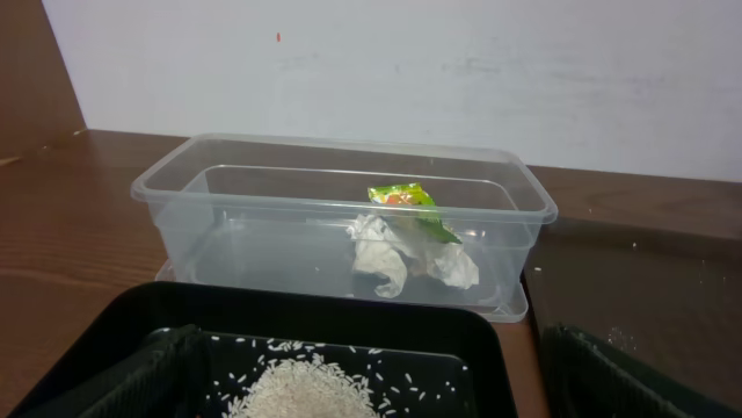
How far are the tips of the gripper jaws from the black tray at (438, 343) in inches? Number only.
Answer:
8.3
